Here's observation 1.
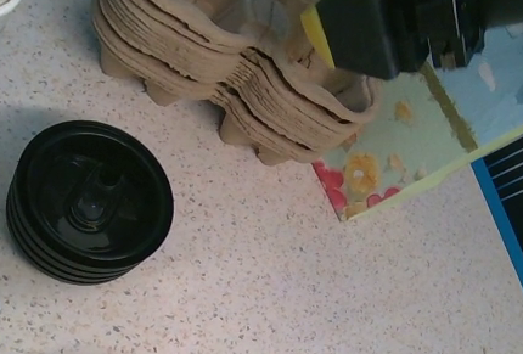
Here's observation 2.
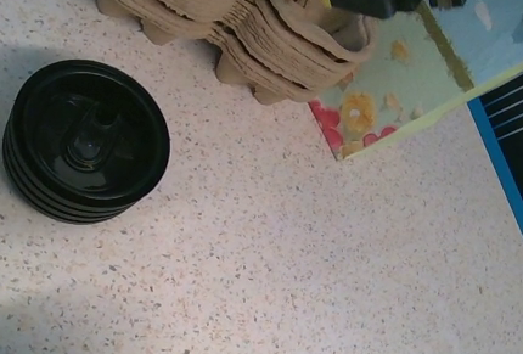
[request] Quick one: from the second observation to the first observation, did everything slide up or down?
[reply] down
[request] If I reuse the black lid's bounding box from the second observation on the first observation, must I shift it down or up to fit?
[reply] down
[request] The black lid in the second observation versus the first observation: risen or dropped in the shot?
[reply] risen
